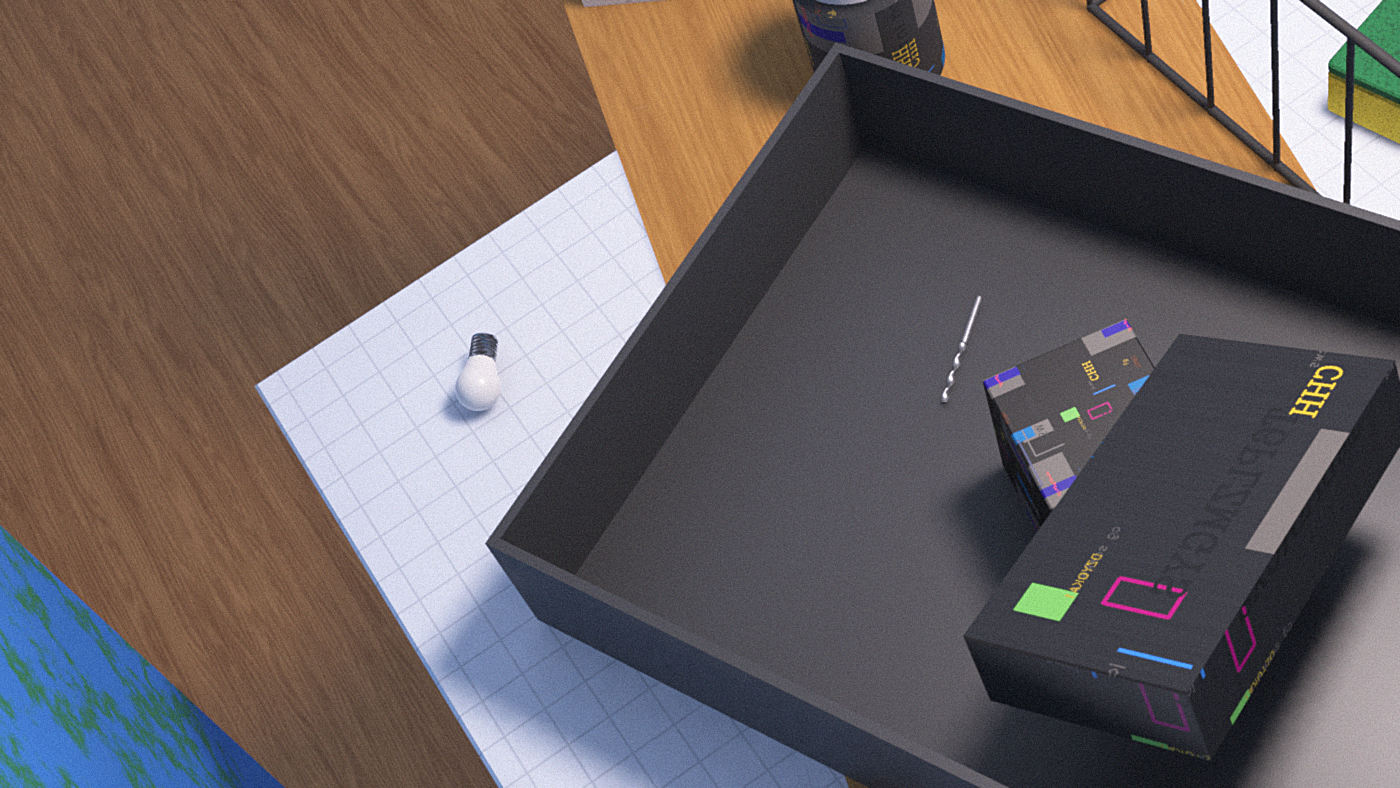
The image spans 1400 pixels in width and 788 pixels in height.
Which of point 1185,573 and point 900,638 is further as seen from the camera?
point 900,638

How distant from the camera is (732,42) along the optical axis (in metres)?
1.11

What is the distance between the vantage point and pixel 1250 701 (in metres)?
0.84

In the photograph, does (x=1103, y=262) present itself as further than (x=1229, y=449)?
Yes

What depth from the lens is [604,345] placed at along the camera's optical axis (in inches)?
40.46

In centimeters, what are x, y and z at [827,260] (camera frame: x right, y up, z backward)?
(6.3, 6.6, -101.6)

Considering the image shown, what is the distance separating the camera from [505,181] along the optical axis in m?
2.02

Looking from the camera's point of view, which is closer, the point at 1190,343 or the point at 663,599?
the point at 1190,343

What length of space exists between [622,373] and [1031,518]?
0.19m

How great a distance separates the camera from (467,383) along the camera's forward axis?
1.01 m

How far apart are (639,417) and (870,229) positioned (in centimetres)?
15.9

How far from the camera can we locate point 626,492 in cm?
96.8

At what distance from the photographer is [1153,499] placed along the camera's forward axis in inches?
31.19

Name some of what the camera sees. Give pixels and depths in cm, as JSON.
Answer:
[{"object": "box", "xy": [1190, 541], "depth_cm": 76.7}]

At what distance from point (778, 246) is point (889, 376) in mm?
89

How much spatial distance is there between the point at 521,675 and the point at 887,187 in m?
0.30

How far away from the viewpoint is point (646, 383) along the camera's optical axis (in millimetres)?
948

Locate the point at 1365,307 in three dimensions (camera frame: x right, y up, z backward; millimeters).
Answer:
(296, 39, -922)
